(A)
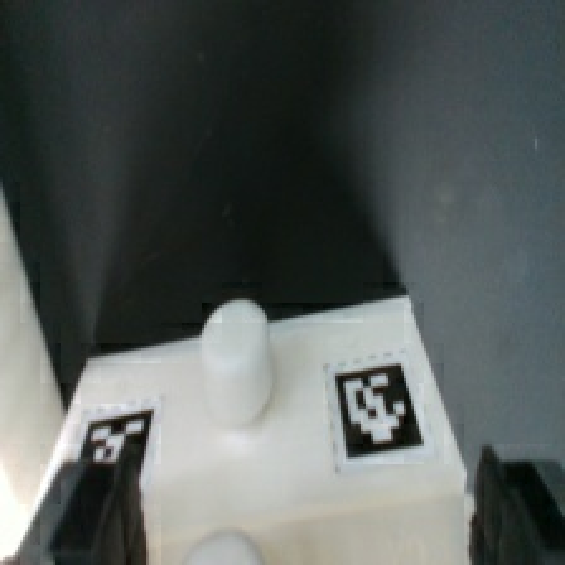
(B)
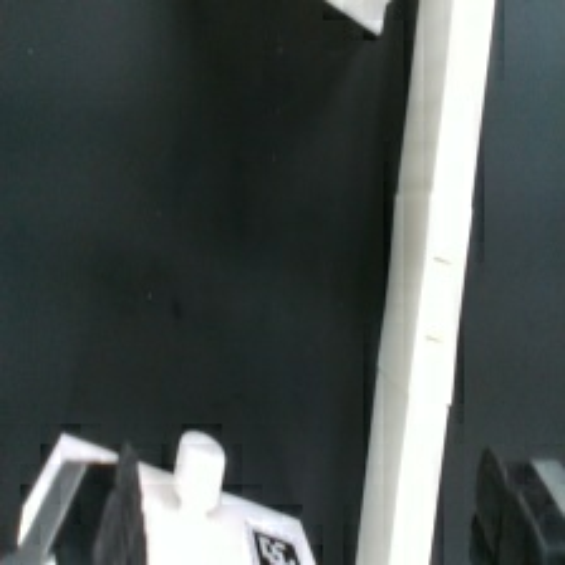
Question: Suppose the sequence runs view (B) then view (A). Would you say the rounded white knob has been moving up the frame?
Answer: yes

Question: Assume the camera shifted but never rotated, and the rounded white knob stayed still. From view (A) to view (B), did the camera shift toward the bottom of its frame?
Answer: no

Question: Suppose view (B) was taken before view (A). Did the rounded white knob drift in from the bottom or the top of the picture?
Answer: the bottom

